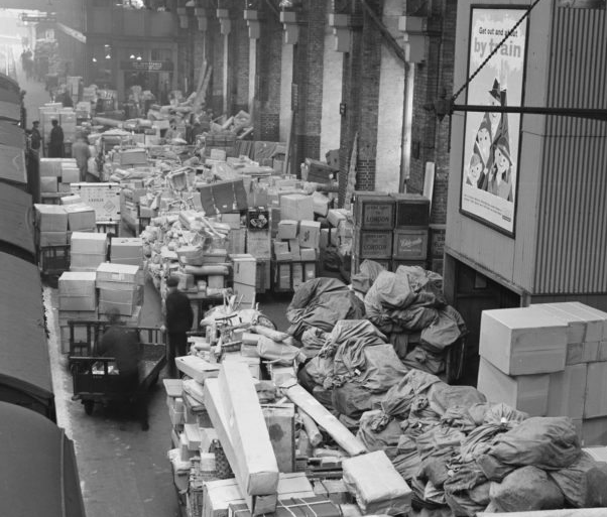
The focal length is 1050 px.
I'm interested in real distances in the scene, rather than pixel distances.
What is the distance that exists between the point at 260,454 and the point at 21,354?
5.74 ft

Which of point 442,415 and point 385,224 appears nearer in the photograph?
point 442,415

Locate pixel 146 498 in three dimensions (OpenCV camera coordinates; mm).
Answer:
(-1366, 2101, 9357)

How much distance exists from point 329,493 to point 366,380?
3.45m

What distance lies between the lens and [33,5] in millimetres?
57125

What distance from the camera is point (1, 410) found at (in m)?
5.67

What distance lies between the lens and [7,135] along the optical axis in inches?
717

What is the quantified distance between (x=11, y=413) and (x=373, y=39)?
1553cm

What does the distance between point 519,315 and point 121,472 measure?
395 cm

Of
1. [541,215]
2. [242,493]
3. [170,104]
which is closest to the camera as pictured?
[242,493]

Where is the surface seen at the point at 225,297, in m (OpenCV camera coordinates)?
(-0.97, 0.49, 13.24)

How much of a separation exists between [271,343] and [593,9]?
14.9 feet

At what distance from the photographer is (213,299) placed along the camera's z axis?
545 inches

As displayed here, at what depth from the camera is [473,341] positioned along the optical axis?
1242 cm

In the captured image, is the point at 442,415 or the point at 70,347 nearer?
the point at 442,415

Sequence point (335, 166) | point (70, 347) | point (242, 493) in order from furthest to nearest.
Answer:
point (335, 166) > point (70, 347) > point (242, 493)

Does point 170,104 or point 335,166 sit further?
point 170,104

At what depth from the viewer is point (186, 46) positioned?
39595mm

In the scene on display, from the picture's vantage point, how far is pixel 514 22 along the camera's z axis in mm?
10512

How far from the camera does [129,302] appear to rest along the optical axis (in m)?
13.0

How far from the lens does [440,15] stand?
16.1 metres

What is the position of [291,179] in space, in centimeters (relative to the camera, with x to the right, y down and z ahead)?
(-21, -148, 1985)

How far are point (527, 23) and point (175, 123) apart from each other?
21896mm
